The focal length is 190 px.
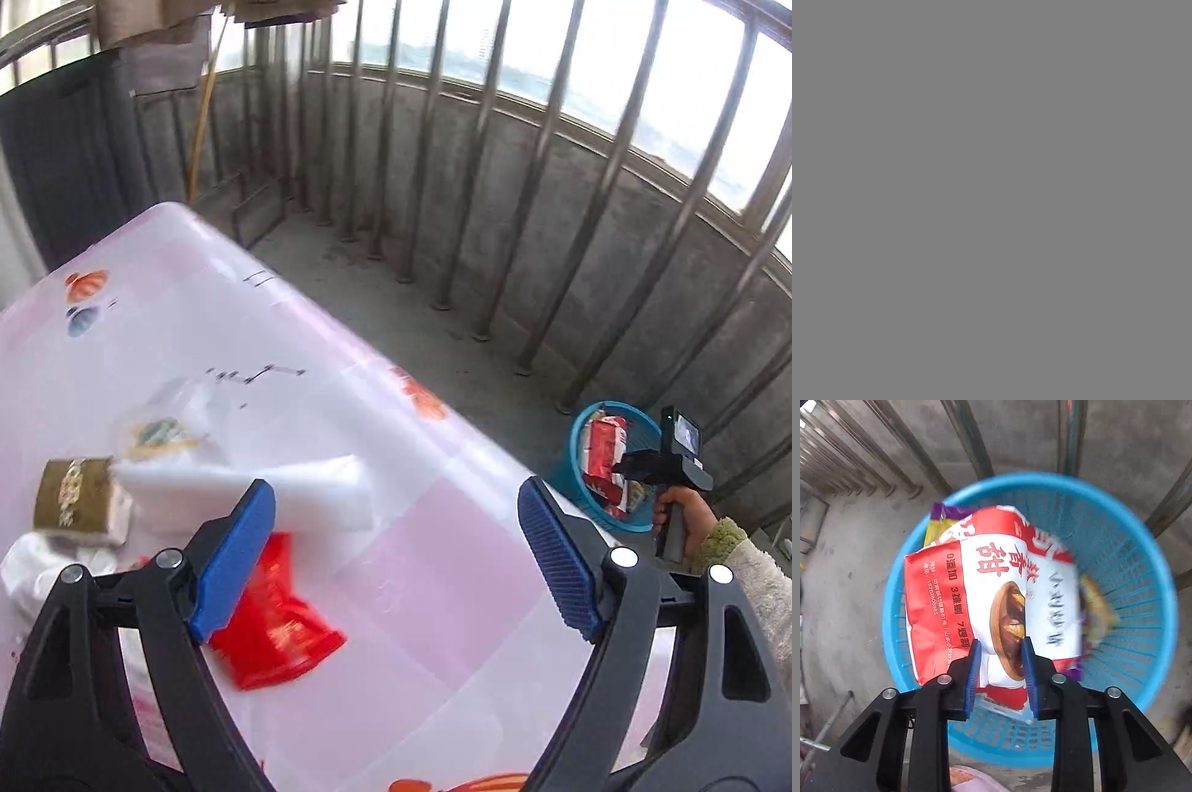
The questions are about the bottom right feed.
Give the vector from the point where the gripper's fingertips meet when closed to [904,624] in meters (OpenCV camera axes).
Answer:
(-0.090, -0.013, 0.030)

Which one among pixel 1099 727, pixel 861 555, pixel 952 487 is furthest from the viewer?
pixel 861 555

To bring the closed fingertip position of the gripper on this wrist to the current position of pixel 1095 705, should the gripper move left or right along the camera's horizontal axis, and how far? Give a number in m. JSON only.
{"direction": "right", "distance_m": 0.035}

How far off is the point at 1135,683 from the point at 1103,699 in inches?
3.81

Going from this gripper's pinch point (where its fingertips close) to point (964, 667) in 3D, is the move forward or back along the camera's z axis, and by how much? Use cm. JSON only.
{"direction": "back", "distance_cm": 4.3}

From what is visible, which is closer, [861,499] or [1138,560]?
[1138,560]

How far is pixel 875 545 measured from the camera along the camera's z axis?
502mm

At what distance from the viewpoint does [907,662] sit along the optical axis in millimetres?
145

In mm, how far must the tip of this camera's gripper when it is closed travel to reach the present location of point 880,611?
471

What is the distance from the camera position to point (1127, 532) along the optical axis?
12.2 cm

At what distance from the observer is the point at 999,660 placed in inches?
4.29

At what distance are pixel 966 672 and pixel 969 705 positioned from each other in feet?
0.062

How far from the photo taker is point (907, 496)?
0.501 m

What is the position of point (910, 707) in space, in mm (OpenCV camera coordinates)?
(-36, 46, 61)

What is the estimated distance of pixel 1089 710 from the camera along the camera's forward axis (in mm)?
59

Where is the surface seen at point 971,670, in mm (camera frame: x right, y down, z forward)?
(-12, 36, 84)

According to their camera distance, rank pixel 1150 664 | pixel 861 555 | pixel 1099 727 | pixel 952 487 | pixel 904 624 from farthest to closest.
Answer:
pixel 861 555, pixel 952 487, pixel 904 624, pixel 1150 664, pixel 1099 727

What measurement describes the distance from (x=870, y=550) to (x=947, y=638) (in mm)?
576

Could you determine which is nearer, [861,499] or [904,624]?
[904,624]

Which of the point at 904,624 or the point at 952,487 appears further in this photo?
the point at 952,487

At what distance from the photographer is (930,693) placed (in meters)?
0.064

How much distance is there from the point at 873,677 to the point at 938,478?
578 mm

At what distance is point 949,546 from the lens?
0.398 ft

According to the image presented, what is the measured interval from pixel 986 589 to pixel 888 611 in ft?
0.315

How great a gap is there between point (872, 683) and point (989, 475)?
62.3 centimetres

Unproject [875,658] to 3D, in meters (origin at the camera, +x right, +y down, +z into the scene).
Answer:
(-0.355, 0.180, 0.439)

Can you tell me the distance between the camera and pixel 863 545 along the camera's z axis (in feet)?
1.701
